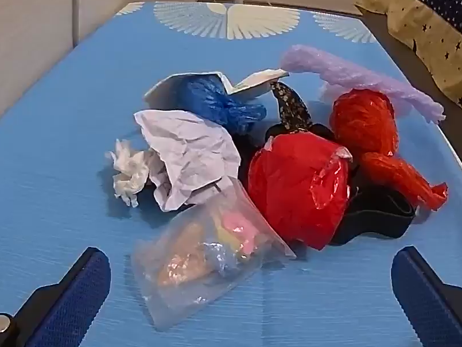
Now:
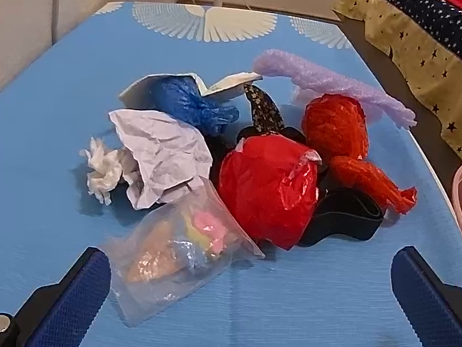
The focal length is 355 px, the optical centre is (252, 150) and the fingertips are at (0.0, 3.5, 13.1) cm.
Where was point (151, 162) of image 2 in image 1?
[178, 163]
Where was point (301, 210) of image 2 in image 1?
[333, 209]
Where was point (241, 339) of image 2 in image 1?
[274, 343]
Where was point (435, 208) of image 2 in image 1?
out of view
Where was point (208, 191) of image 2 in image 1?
[237, 191]
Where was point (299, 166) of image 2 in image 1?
[330, 164]
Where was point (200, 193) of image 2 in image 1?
[229, 194]
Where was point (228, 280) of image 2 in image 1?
[259, 282]
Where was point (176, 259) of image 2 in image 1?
[206, 261]
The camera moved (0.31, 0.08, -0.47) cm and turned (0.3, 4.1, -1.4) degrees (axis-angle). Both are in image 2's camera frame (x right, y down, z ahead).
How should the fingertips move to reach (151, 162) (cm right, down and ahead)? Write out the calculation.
In image 1: (178, 163)
Lens distortion: small
Without the rotation = (178, 163) rotated by (-0.3, -4.1, 1.4) degrees = (151, 163)
Disparity in y = 163 - 162 = 1 px, too small to triangulate
Depth by eye ~ 24.2 cm
Right of the camera ~ -7.1 cm
Down from the camera ~ 0.8 cm
Offset = (right, down, depth) - fingertips = (-7.1, 0.8, 24.2) - (0.0, 3.5, 13.1) = (-7.1, -2.7, 11.1) cm
Would closing now pinch that exact spot? no
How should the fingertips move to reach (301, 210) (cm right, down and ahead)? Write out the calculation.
In image 1: (333, 209)
Lens distortion: small
Without the rotation = (333, 209) rotated by (-0.3, -4.1, 1.4) degrees = (305, 212)
Disparity in x = 305 - 301 = 4 px, too small to triangulate
Depth by eye ~ 21.8 cm
Right of the camera = (x - centre x) * depth / focal length = (301 - 252) * 21.8 / 355 = 3.0 cm
Down from the camera = (y - centre y) * depth / focal length = (210 - 150) * 21.8 / 355 = 3.7 cm
Offset = (right, down, depth) - fingertips = (3.0, 3.7, 21.8) - (0.0, 3.5, 13.1) = (3.0, 0.2, 8.7) cm
Would closing now pinch that exact spot? no
